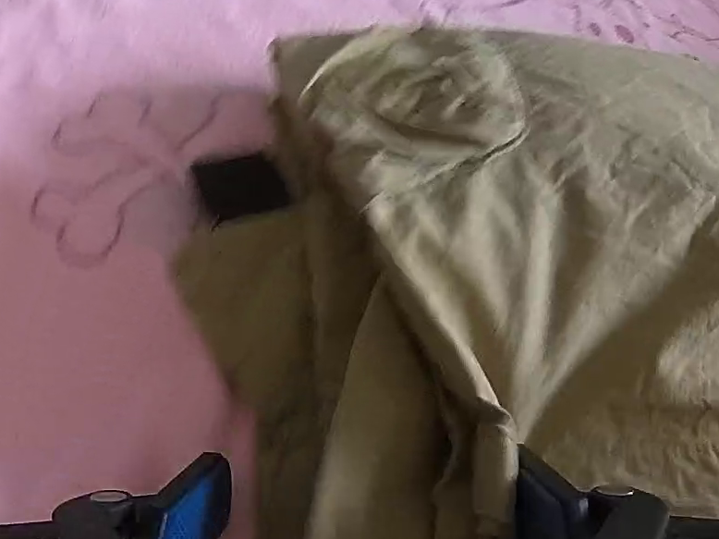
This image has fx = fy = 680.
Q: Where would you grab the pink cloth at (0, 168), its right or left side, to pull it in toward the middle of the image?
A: right
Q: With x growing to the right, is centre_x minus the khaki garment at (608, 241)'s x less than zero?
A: yes
